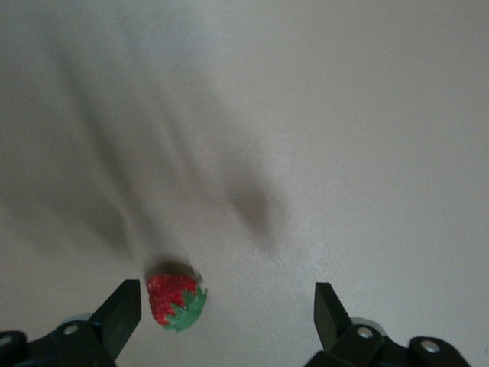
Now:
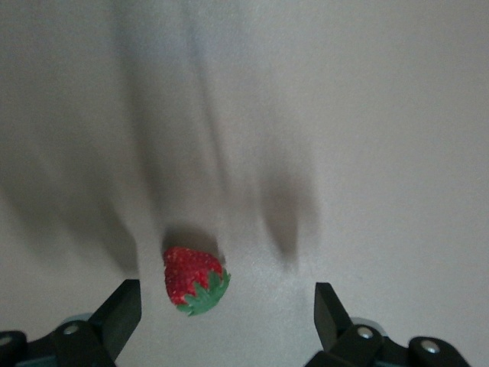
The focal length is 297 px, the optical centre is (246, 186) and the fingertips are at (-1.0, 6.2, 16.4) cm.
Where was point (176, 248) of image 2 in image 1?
[154, 277]
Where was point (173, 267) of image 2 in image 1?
[153, 295]
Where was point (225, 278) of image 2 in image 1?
[199, 294]
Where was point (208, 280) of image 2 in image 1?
[183, 299]
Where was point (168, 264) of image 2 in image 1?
[150, 292]
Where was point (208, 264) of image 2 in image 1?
[182, 285]
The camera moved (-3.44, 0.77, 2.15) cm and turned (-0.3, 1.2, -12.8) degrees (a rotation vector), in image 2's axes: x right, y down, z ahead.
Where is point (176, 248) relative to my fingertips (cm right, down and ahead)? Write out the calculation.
In image 1: (154, 277)
Lens distortion: small
Without the rotation = (154, 277) rotated by (0.3, -1.2, 12.8) degrees = (129, 253)
Parallax in x = 129 − 176 = -47 px
Pixels from centre = 129 − 246 = -117 px
Depth = (focal length × move right − pixels from centre × move ahead) ÷ parallax = (297 × (-3.44) − (-117) × 2.15) ÷ (-47) = (-1021.68 − (-251.55)) ÷ (-47) = -770.13 ÷ (-47) = 16.4 cm
Right of the camera = (x − centre x) × depth ÷ focal length = (176 − 246) × 16.4 ÷ 297 = -3.9 cm
Down from the camera = (y − centre y) × depth ÷ focal length = (248 − 186) × 16.4 ÷ 297 = 3.4 cm
Offset = (right, down, depth) − fingertips = (-3.9, 3.4, 16.4) − (-1.0, 6.2, 16.4) = (-2.9, -2.8, 0.0) cm
If I closed now, would that point be between the fingertips? no
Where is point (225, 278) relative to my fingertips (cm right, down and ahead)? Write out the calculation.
In image 1: (199, 294)
Lens distortion: small
Without the rotation = (199, 294) rotated by (0.3, -1.2, 12.8) degrees = (170, 279)
Parallax in x = 170 − 225 = -55 px
Pixels from centre = 170 − 246 = -76 px
Depth = (focal length × move right − pixels from centre × move ahead) ÷ parallax = (297 × (-3.44) − (-76) × 2.15) ÷ (-55) = (-1021.68 − (-163.4)) ÷ (-55) = -858.28 ÷ (-55) = 15.6 cm
Right of the camera = (x − centre x) × depth ÷ focal length = (225 − 246) × 15.6 ÷ 297 = -1.1 cm
Down from the camera = (y − centre y) × depth ÷ focal length = (278 − 186) × 15.6 ÷ 297 = 4.8 cm
Offset = (right, down, depth) − fingertips = (-1.1, 4.8, 15.6) − (-1.0, 6.2, 16.4) = (-0.1, -1.4, -0.8) cm
If I closed now, would that point be between the fingertips? maybe
